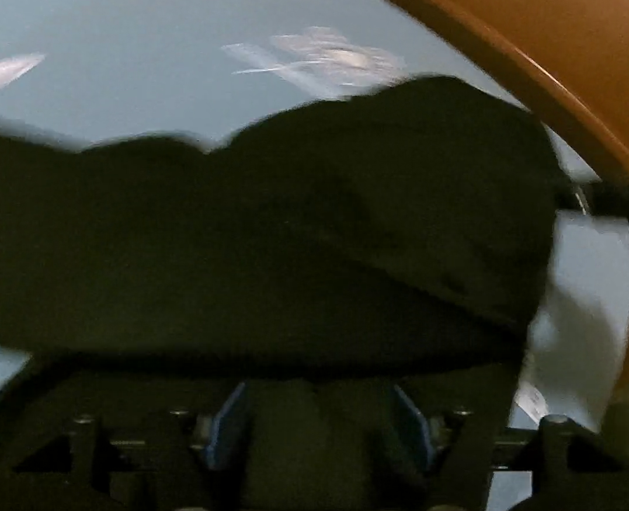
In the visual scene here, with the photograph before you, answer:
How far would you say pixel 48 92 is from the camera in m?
0.26

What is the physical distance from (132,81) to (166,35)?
94 millimetres

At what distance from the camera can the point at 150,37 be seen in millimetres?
352

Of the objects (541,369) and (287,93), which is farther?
(287,93)

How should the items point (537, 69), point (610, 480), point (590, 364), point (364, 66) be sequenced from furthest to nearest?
point (537, 69), point (364, 66), point (590, 364), point (610, 480)

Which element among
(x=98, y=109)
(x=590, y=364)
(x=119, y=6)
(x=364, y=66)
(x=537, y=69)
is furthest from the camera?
(x=537, y=69)

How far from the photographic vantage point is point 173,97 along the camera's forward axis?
1.008ft

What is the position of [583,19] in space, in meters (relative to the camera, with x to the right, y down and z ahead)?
(0.433, -0.392, 0.522)

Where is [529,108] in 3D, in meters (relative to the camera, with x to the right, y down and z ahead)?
(0.360, -0.254, 0.634)

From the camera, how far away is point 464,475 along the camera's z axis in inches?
2.68

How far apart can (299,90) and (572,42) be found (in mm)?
507

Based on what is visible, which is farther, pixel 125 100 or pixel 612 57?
pixel 612 57

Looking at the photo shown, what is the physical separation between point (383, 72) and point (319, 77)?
11.0 cm

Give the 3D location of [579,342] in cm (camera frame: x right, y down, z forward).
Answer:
(23.5, 7.4, 32.5)

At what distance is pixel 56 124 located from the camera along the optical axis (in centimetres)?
24.7

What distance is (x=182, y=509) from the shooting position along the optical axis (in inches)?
2.34

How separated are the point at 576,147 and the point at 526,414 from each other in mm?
540

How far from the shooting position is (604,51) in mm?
522

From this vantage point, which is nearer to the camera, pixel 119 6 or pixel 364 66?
pixel 119 6

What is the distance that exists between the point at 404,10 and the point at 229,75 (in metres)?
0.52

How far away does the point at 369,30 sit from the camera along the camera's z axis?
55.7 cm

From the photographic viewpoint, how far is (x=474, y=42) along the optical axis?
0.64 m

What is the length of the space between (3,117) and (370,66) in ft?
1.29
